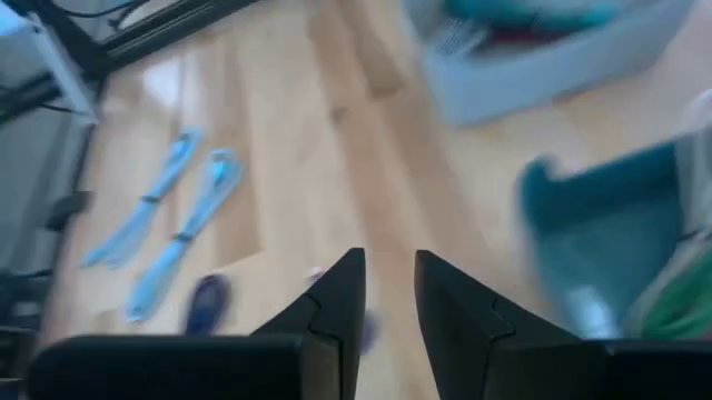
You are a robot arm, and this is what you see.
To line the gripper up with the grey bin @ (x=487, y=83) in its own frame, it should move 8.1cm right and 4.4cm up.
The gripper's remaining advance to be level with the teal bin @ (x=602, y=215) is 11.2cm.
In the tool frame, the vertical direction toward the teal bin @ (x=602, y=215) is down.
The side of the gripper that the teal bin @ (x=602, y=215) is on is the right.
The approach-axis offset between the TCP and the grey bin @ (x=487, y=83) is 17.3cm.
